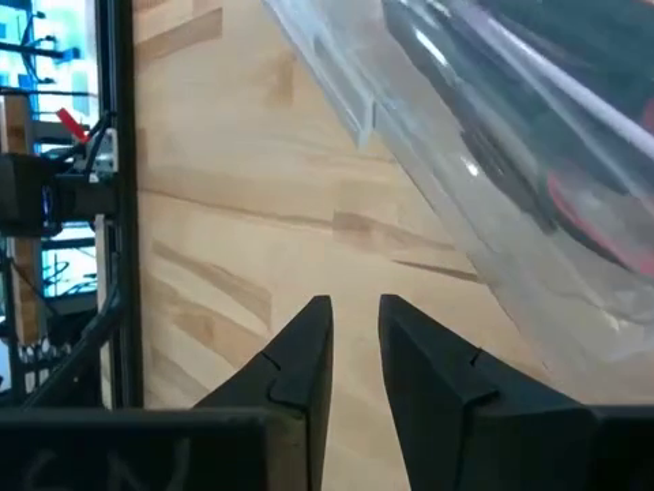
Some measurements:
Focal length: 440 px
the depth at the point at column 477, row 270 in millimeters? Approximately 213 mm.
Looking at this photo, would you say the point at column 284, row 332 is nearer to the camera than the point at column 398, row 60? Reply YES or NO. YES.
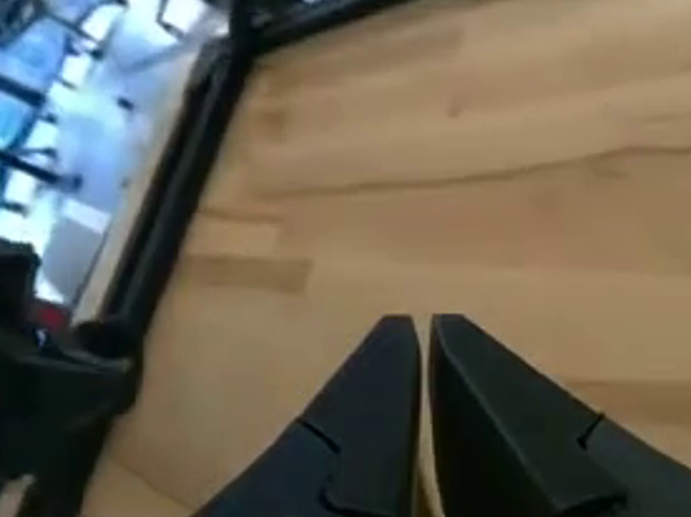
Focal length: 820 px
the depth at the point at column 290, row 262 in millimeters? Approximately 528 mm.
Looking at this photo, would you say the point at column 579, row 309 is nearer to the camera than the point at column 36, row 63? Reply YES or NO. YES.
